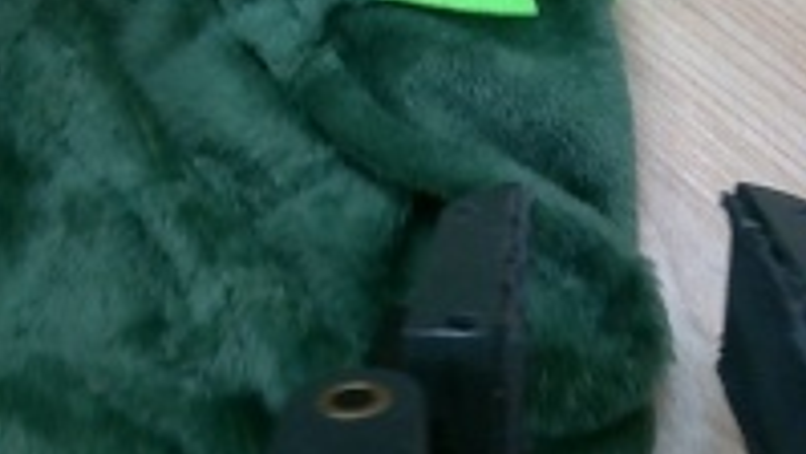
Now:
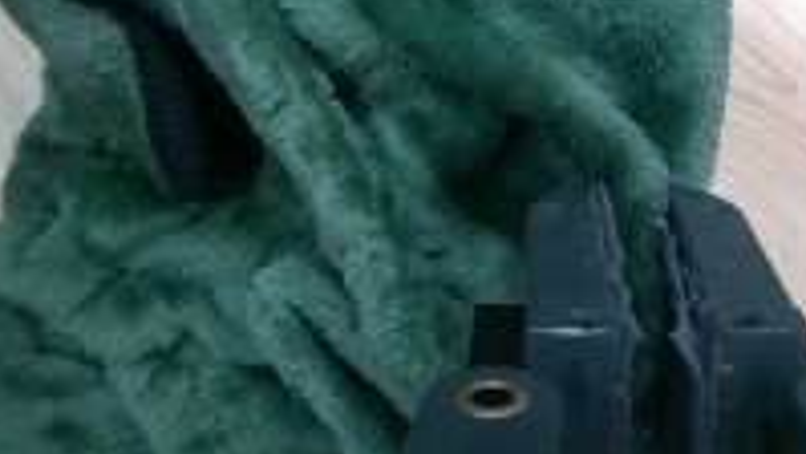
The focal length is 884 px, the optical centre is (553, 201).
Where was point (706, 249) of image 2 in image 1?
on the gripper
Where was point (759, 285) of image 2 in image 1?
on the gripper
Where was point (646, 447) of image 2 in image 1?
on the gripper
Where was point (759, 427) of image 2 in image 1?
on the gripper
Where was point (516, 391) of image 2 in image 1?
on the gripper
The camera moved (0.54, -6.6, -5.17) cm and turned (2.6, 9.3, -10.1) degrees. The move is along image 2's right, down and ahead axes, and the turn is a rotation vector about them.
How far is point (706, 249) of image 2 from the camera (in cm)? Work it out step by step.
Match in image 1: it moves with the camera, so can't triangulate
Estimated depth ≈ 8.7 cm
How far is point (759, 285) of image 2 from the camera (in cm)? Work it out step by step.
Match in image 1: it moves with the camera, so can't triangulate
Estimated depth ≈ 8.2 cm
